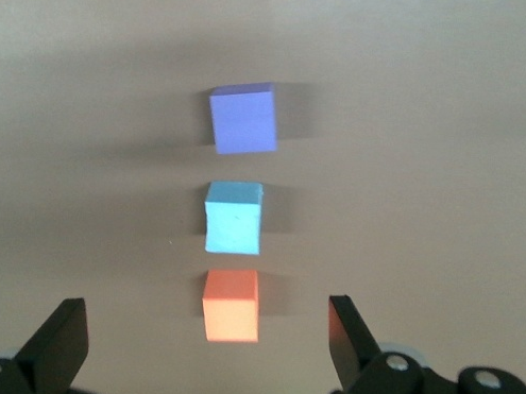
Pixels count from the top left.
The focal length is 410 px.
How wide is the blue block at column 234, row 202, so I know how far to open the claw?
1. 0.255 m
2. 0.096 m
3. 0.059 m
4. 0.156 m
3.

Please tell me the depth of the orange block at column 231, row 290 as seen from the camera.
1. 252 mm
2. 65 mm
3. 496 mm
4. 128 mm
3.

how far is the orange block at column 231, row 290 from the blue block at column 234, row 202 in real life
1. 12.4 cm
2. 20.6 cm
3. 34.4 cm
1.

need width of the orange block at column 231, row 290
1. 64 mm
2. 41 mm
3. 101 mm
1.

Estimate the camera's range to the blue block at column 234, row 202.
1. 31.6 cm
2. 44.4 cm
2.

